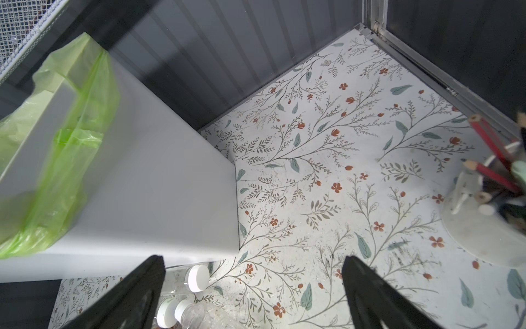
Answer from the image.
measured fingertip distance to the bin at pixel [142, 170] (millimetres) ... 179
